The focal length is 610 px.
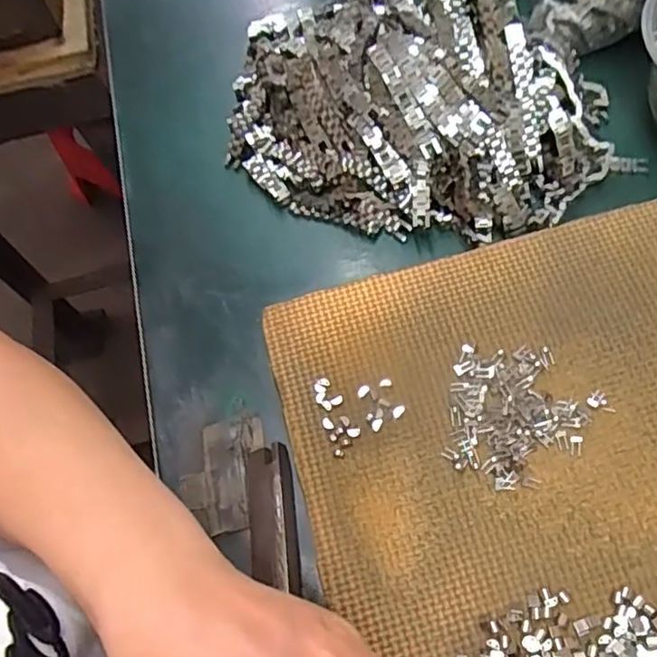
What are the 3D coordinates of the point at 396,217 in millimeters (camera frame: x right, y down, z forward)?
(45, -66, 393)

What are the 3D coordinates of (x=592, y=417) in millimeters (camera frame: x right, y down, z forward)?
(141, 47, 306)

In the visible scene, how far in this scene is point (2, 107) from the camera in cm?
55.4

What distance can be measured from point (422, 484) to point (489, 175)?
19.9cm

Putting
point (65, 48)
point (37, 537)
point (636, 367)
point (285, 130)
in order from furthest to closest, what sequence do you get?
point (65, 48)
point (285, 130)
point (636, 367)
point (37, 537)

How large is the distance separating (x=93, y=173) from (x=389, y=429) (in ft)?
4.069

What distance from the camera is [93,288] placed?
48.70 inches

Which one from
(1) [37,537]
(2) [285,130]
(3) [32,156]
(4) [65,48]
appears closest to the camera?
(1) [37,537]

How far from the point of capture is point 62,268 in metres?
1.536

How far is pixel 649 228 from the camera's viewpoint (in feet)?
1.183

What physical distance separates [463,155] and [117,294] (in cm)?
101.5

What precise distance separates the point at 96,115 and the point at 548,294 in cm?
40.4

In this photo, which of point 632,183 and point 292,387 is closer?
point 292,387

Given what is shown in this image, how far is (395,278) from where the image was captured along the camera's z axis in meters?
0.373

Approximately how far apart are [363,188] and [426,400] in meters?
0.141

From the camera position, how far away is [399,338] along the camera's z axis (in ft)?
1.146

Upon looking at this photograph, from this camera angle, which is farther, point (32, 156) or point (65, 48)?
point (32, 156)

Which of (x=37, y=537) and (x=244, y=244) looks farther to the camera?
(x=244, y=244)

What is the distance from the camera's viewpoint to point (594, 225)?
0.368m

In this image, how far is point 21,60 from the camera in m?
0.535

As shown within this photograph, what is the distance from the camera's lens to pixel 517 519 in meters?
0.286

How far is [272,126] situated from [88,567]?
30.4 cm

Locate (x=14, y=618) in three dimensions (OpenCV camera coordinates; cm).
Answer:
(-11.2, 10.6, 22.4)
